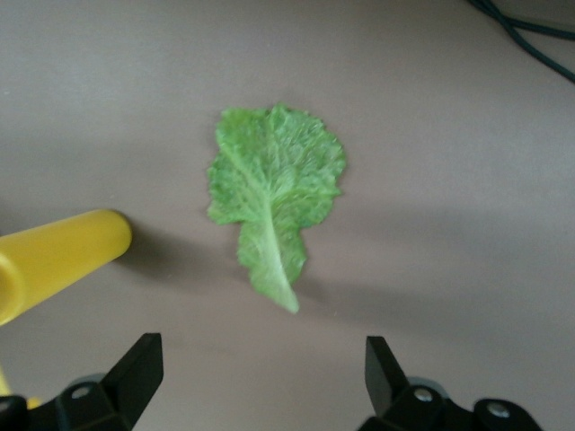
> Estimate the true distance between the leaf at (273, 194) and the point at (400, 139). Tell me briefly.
Best guess: 0.120 metres.
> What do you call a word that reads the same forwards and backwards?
It is called a palindrome.
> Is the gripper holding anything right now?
No, nothing.
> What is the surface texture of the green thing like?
It is crinkled and veined, with ruffled edges.
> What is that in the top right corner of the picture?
It looks like a dark cable or cord.
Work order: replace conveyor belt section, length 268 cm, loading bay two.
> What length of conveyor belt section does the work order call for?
268 cm
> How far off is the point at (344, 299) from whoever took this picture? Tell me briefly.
Somewhere near 0.332 metres.
